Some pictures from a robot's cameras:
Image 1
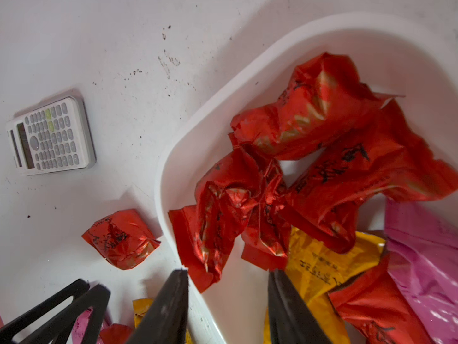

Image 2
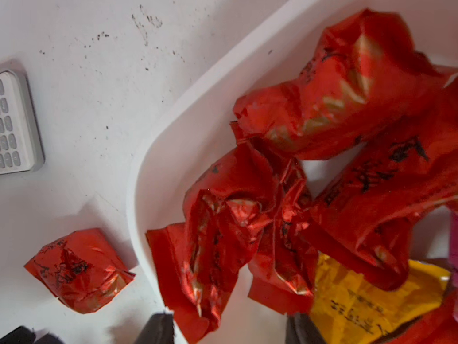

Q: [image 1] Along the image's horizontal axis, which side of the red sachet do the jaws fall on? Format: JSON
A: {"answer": "left"}
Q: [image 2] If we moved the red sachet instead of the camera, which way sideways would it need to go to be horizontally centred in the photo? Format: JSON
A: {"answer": "left"}
